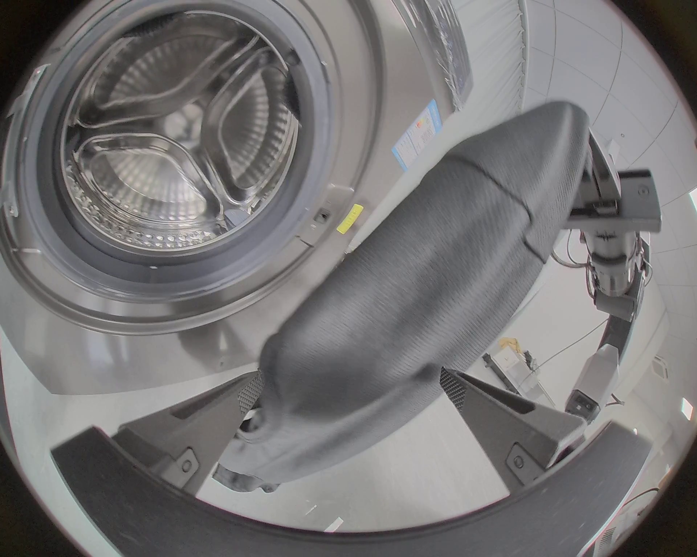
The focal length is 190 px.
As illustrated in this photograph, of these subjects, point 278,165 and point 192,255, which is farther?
point 278,165

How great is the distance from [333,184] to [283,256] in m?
0.129

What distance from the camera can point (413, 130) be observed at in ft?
0.757

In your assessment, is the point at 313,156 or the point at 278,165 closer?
the point at 313,156

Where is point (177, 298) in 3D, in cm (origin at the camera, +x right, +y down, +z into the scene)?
(-22.5, 2.7, 19.4)

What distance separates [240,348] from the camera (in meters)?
0.375

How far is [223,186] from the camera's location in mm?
384

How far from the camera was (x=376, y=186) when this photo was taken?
0.285m

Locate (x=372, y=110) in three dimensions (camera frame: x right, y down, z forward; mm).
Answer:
(29, -204, 180)

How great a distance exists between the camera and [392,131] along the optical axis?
0.216 m

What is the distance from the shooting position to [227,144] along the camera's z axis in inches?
12.52

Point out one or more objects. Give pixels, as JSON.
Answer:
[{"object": "garment", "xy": [437, 291]}]

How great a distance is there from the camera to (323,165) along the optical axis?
0.206m

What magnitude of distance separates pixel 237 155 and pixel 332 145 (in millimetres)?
323

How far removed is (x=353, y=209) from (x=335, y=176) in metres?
0.066

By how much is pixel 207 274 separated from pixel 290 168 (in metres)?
0.182

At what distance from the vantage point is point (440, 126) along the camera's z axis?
0.252m

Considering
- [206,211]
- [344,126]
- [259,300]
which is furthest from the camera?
[206,211]
